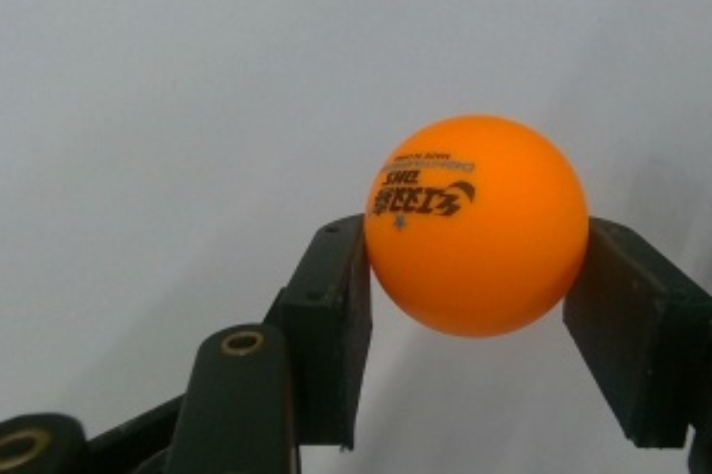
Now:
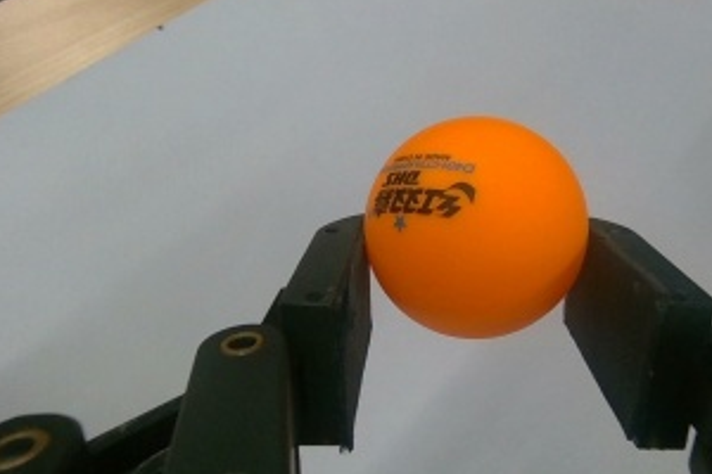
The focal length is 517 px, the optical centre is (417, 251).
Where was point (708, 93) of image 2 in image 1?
[519, 99]
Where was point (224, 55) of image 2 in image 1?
out of view
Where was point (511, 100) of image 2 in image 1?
[175, 171]
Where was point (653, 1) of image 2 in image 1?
out of view
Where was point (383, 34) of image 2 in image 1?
out of view
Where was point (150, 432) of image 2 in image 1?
on the gripper
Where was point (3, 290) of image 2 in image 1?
out of view
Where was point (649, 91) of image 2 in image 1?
[423, 111]
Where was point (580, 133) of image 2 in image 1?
[300, 210]
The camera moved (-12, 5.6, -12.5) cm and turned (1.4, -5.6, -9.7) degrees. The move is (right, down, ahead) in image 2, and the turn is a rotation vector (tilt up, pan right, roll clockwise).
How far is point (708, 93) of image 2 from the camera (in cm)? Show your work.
Match in image 1: (519, 99)
Lens distortion: small
Corrected for the turn = (519, 99) rotated by (-1.4, 5.6, 9.7) degrees = (595, 133)
Disparity in x = 595 - 708 = -113 px
Pixels from centre = 595 - 417 = 178 px
Depth = (focal length * move right - pixels from centre * move ahead) / disparity = (517 * (-12) - 178 * (-12.5)) / (-113) = (-6204 - (-2225)) / (-113) = -3979 / (-113) = 35.2 cm
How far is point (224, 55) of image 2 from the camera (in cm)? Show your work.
Match in image 1: out of view, so can't triangulate
Depth by eye ~ 30.0 cm
